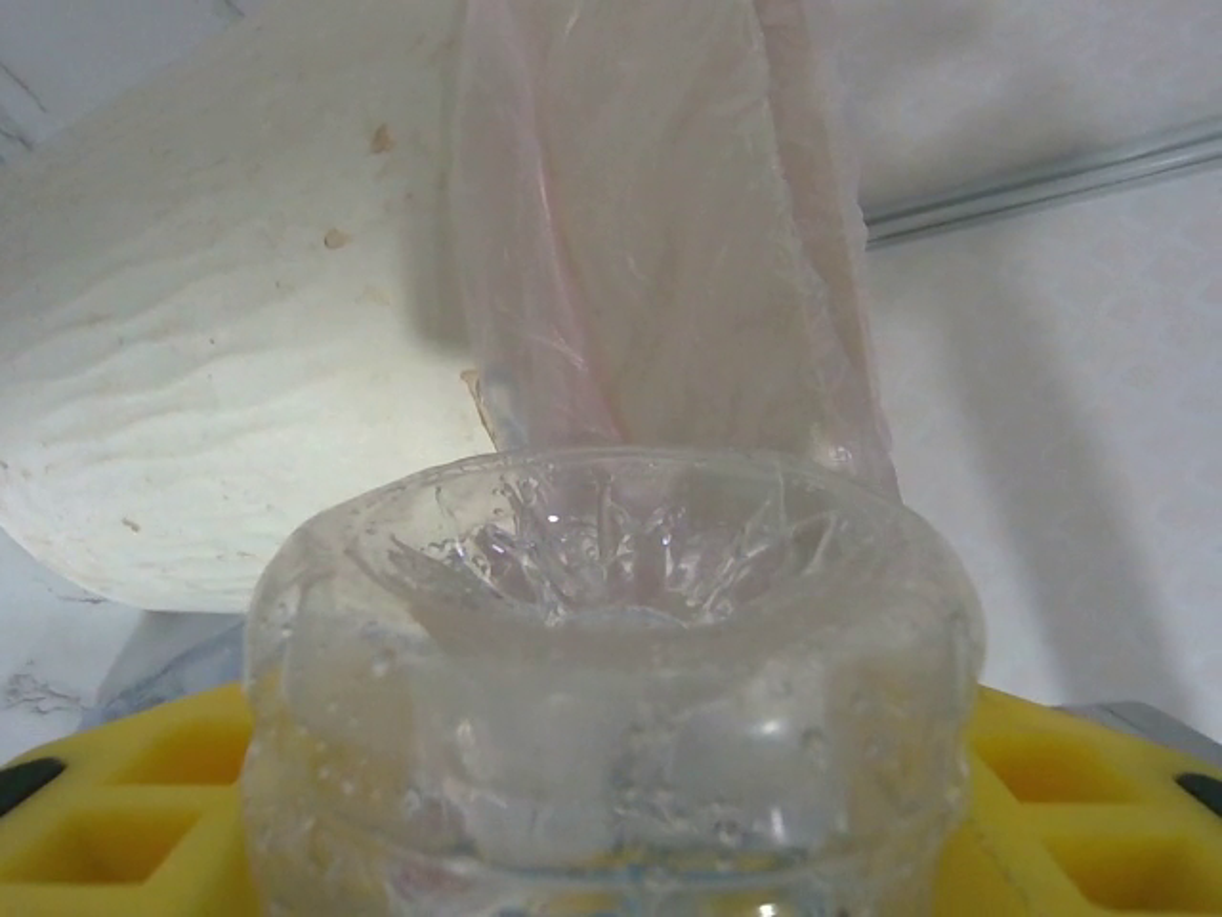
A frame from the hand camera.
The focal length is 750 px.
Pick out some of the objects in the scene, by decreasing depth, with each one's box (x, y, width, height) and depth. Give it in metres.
white melon: [0, 0, 491, 611], 0.190 m
pink plastic bag: [451, 0, 444, 493], 0.138 m

